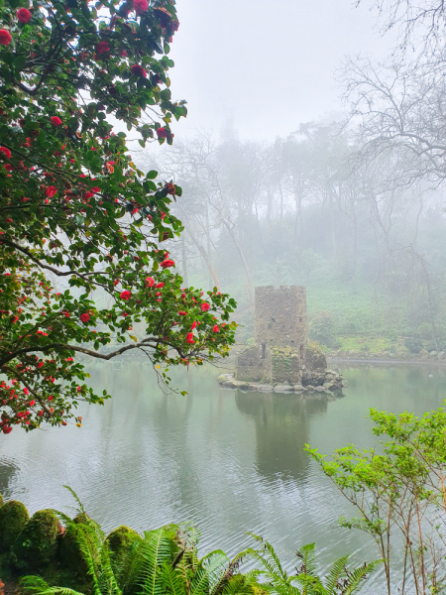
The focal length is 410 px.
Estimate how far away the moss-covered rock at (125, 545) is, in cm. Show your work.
Opposite edges: (138, 534), (112, 566)
Real size: about 27.7 cm
Apparent size = sqrt((138 - 112)^2 + (566 - 534)^2) = 41 px
Distance from the camera = focal length * real size / apparent size = 410 * 27.7 / 41 = 277.0 cm
